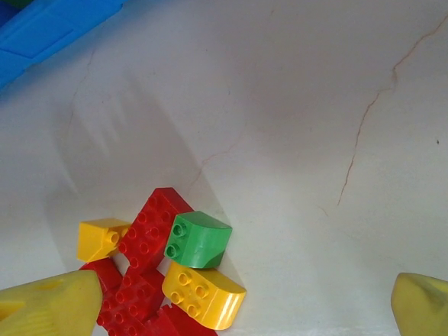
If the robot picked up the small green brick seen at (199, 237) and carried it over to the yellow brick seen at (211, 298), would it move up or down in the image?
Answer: down
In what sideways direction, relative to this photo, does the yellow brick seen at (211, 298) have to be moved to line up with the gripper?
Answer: right
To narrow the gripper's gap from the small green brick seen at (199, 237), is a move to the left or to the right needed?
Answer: left
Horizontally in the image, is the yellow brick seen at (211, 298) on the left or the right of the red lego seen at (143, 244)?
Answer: right
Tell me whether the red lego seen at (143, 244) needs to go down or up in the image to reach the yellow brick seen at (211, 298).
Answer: down
